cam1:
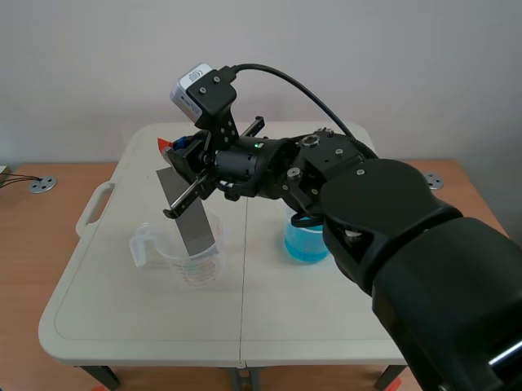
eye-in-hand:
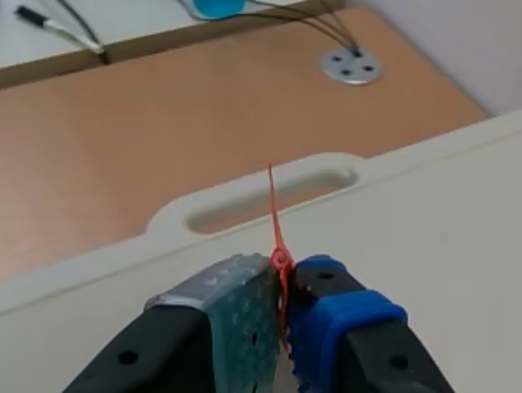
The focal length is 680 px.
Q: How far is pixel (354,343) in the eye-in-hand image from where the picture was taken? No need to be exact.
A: 9 centimeters
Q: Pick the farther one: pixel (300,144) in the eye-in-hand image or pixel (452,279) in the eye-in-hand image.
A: pixel (300,144) in the eye-in-hand image
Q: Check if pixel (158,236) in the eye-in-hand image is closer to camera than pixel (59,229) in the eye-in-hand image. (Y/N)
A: Y
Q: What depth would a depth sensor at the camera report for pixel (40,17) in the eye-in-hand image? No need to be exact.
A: 88 centimeters
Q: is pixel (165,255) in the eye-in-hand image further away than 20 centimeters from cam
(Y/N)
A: Y
